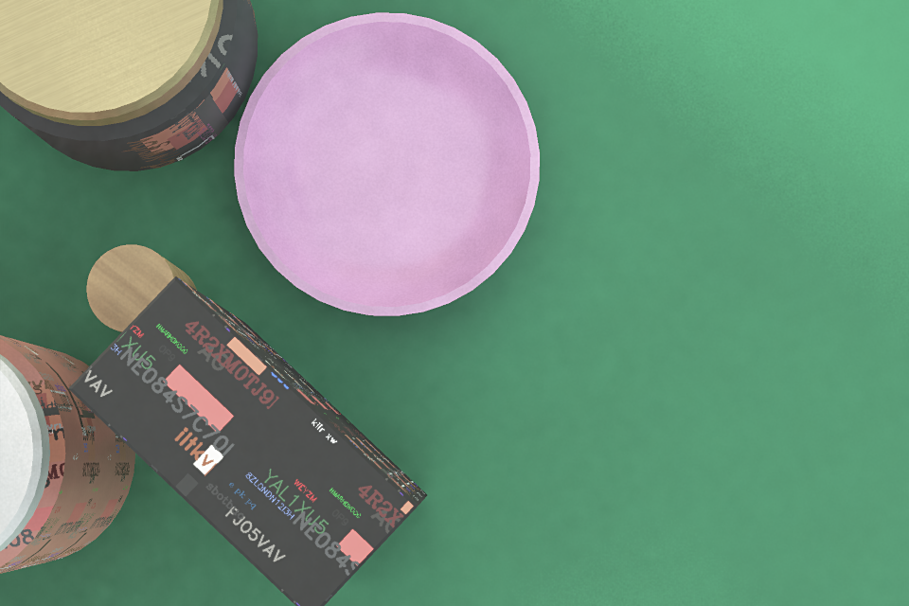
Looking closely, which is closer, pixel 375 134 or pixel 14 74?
pixel 14 74

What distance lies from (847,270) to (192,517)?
0.765 ft

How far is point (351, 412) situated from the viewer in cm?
72.1

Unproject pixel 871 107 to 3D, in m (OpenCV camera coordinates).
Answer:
(0.140, -0.066, 0.728)

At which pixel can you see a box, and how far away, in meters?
[248,443], 0.539 meters

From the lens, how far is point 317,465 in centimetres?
53.9

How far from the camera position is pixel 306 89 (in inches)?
28.33

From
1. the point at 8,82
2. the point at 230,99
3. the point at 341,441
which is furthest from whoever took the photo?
the point at 230,99

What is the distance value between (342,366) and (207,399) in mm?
183

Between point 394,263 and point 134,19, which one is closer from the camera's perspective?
point 134,19

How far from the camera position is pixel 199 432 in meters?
0.54

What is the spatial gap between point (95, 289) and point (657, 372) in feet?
0.62

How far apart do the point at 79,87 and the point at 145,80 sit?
0.064ft

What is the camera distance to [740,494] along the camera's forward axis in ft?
2.36

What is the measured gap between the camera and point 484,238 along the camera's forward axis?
71.4 centimetres

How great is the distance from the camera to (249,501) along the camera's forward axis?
53.8 centimetres

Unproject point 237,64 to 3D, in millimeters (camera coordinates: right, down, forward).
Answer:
(-68, -75, 682)

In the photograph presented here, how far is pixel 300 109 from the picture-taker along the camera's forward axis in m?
0.72
